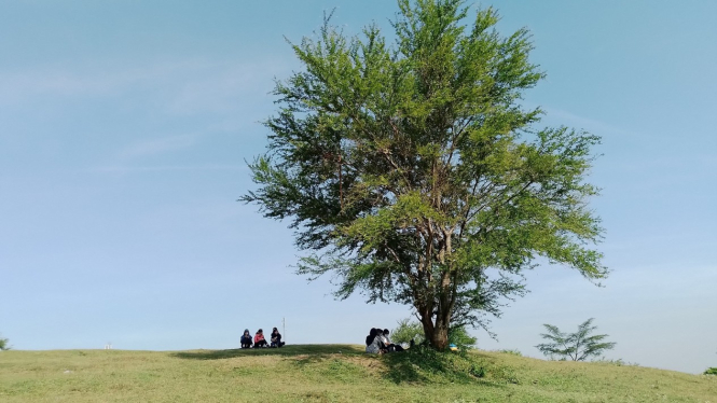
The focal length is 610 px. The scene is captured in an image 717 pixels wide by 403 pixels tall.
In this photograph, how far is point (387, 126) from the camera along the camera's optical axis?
24250 millimetres

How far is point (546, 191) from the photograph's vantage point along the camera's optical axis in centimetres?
2486

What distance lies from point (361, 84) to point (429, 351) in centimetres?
1045

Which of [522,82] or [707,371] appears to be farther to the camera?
[707,371]

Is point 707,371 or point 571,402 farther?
point 707,371

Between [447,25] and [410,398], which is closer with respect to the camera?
[410,398]

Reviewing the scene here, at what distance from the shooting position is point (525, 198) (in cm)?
2352

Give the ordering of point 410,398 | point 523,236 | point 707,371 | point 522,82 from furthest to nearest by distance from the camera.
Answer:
point 707,371 → point 522,82 → point 523,236 → point 410,398

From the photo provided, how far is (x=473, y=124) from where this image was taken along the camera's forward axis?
24.2 meters

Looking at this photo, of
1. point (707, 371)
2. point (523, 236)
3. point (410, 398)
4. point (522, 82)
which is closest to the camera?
point (410, 398)

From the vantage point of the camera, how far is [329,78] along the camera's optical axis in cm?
2303

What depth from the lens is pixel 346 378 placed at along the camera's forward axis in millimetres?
20156

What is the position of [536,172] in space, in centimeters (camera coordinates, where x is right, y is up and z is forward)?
(690, 111, 2380)

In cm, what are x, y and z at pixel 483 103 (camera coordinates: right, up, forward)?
(493, 385, 2419)

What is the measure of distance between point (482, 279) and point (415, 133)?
20.7ft

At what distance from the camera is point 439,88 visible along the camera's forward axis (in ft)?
78.9

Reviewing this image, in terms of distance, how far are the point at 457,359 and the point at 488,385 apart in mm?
2629

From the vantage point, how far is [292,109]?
25.7m

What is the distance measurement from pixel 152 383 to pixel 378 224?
355 inches

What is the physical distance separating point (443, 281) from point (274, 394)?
8905mm

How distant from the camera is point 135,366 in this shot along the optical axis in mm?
22625

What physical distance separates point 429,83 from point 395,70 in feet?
5.69

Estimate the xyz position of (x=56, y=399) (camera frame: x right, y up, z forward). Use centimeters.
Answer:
(-831, -545, 1689)
